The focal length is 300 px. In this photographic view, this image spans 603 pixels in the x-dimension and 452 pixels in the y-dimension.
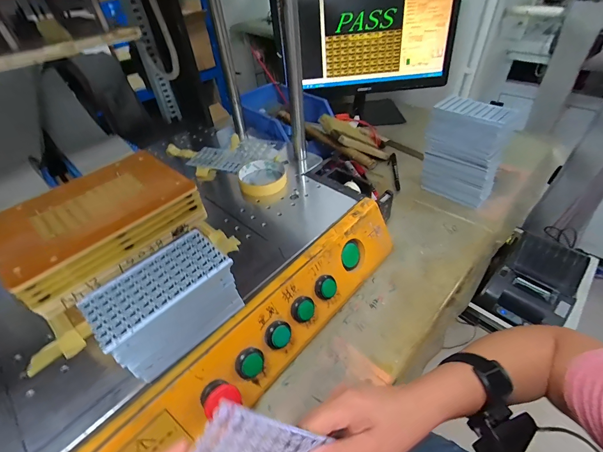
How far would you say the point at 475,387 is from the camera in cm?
28.9

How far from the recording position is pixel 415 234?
52.0 cm

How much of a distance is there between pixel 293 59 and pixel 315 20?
341mm

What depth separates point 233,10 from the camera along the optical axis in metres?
1.995

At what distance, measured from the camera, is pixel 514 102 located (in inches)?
41.73

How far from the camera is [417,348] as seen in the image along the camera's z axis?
382 millimetres

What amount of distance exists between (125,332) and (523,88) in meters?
1.311

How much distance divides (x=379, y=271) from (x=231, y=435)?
0.317m

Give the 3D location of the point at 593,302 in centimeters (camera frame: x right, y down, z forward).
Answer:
(130.7, 34.1, 130.7)

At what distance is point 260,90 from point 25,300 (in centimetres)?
68.6

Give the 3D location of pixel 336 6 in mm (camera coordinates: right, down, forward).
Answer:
(80, -499, 676)

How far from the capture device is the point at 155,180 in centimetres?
38.3

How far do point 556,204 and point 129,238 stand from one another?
1419 millimetres

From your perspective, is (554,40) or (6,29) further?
(554,40)

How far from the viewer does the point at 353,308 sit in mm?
427

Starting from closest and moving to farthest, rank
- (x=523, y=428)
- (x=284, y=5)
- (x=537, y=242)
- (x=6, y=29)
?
(x=6, y=29) → (x=523, y=428) → (x=284, y=5) → (x=537, y=242)

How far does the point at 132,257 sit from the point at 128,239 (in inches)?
0.87

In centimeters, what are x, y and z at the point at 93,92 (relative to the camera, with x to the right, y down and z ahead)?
(-45.4, -29.1, 66.2)

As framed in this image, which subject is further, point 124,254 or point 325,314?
point 325,314

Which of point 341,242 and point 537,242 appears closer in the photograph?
point 341,242

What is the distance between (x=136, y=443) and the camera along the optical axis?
270 millimetres

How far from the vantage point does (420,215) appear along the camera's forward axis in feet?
1.829

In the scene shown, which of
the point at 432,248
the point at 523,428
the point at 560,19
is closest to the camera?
the point at 523,428
